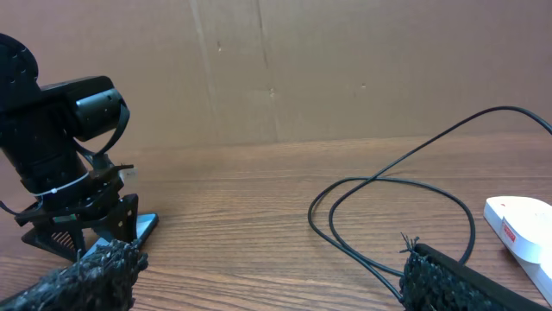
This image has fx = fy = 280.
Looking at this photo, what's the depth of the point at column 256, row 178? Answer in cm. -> approximately 51.3cm
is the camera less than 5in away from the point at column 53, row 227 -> no
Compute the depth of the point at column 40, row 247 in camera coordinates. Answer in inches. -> approximately 12.7in
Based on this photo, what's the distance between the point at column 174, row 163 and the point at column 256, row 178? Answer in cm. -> approximately 22.4cm
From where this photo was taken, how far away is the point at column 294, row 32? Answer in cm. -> approximately 54.3cm
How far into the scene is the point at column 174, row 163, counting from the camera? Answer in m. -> approximately 0.628m
